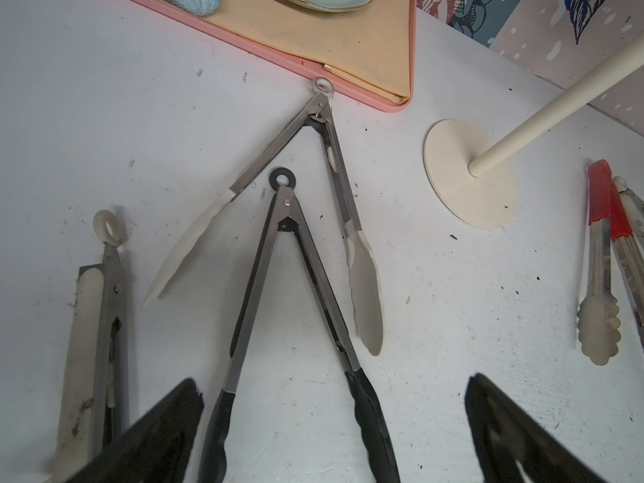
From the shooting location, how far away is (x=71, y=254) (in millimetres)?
180

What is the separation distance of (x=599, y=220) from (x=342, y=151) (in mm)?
368

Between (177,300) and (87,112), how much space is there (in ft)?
0.505

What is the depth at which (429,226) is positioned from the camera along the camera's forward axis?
283 millimetres

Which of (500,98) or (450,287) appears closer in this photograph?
(450,287)

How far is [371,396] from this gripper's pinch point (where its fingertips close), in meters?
0.107

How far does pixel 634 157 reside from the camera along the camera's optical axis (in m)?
0.484

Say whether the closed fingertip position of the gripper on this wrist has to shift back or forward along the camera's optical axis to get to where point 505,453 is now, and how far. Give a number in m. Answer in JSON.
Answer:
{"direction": "back", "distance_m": 0.021}

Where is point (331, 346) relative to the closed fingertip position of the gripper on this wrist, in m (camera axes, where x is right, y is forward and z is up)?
(0.005, 0.119, -0.028)

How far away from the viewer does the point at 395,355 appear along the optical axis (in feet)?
0.754

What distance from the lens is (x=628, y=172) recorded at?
46.0 cm

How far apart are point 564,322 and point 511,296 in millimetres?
80

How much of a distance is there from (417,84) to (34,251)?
0.402 meters

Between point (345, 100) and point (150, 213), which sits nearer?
point (150, 213)

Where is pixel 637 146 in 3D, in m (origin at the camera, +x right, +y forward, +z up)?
(0.611, 0.504, 0.171)

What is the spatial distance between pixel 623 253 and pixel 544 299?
182mm

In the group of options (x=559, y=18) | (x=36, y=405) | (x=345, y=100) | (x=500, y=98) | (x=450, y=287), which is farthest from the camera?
(x=559, y=18)

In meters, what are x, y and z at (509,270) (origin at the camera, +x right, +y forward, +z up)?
(0.211, 0.300, -0.031)

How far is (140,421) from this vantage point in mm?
78

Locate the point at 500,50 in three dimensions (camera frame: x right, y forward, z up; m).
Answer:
(0.320, 0.470, 0.320)

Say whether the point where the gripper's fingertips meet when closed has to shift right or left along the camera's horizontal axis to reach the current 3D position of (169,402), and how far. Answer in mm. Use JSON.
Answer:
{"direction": "left", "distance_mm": 49}

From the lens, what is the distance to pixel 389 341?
0.760 feet

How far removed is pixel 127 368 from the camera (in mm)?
172

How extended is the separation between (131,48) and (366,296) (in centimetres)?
28.3

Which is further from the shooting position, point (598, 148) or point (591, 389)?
point (598, 148)

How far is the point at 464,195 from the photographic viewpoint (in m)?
0.308

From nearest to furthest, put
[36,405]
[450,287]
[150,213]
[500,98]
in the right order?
[36,405], [150,213], [450,287], [500,98]
